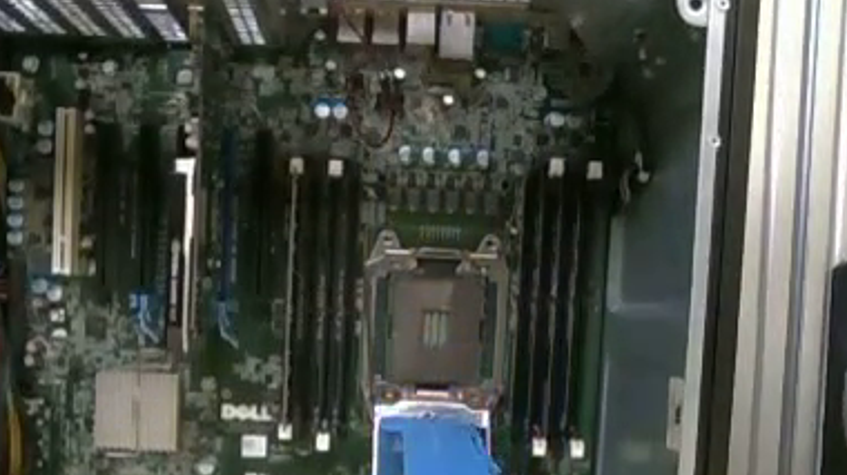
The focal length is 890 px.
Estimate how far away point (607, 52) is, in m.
0.429
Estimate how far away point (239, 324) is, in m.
0.483
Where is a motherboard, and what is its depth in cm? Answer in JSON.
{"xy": [275, 248], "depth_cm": 47.9}
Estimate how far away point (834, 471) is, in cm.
52.2
